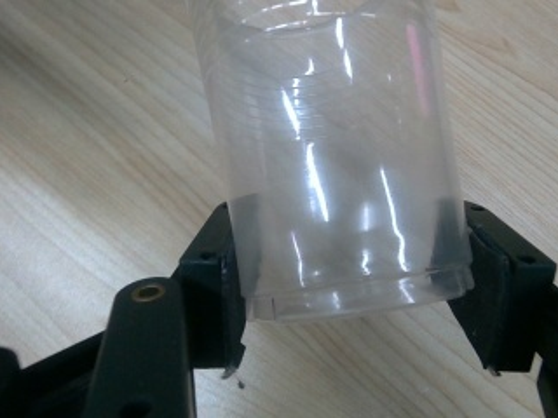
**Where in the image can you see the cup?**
[337, 157]

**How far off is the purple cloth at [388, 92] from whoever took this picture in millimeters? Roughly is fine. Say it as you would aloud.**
can't see any purple cloth

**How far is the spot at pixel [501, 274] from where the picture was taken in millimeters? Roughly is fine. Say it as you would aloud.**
sixty-nine millimetres

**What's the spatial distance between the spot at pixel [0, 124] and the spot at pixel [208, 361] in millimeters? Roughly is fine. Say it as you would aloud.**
one hundred fifty-four millimetres

